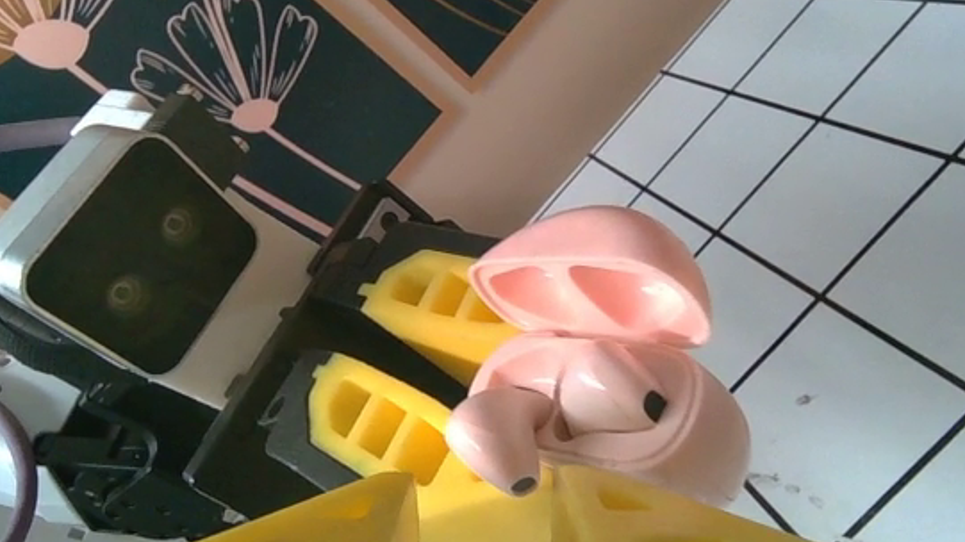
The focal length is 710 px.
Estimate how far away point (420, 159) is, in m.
0.699
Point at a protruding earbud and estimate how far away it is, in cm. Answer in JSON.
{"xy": [493, 425], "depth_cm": 10.3}
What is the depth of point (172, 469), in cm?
27.0
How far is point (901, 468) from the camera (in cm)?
30.6
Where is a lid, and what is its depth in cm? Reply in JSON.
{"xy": [587, 271], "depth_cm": 11.1}
